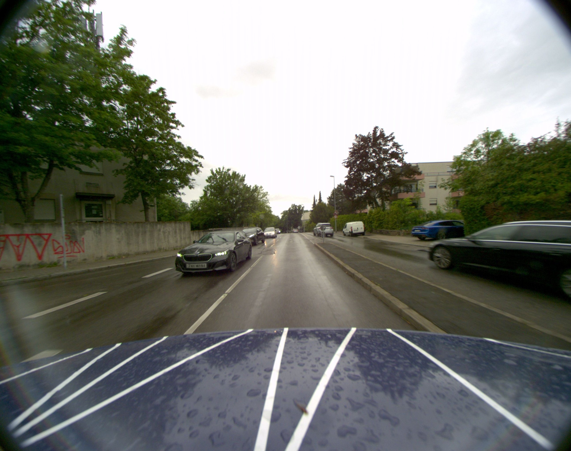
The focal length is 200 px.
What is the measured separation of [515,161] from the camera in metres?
10.2

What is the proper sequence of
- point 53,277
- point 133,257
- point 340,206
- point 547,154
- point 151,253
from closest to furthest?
point 53,277 → point 547,154 → point 133,257 → point 151,253 → point 340,206

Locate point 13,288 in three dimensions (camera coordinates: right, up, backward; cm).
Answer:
(-919, -203, -675)

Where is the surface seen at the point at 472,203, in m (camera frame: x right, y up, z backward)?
(10.51, 1.35, -11.34)

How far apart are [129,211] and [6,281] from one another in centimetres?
1106

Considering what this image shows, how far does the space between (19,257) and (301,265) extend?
11646mm

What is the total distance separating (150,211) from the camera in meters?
18.3

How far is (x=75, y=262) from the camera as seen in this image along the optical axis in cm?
977

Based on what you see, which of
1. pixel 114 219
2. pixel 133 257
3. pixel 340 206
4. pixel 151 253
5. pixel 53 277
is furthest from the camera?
pixel 340 206

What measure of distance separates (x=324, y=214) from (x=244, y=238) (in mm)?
43187

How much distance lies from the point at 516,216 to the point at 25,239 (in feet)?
71.3

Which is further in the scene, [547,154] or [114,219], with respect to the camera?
[114,219]

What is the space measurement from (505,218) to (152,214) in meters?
24.6

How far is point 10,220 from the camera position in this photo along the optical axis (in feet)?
42.0

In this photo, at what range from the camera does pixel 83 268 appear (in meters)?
9.44

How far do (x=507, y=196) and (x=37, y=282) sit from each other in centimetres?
2004

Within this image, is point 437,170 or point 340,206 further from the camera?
point 340,206

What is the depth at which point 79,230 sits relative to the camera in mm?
9914

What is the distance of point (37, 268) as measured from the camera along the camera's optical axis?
343 inches

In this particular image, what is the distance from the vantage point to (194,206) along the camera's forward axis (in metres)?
41.2

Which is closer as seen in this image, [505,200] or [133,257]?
[505,200]

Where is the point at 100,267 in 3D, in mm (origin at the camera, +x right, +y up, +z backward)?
(-8904, -1882, -9587)

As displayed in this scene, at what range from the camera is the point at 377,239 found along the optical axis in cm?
1842
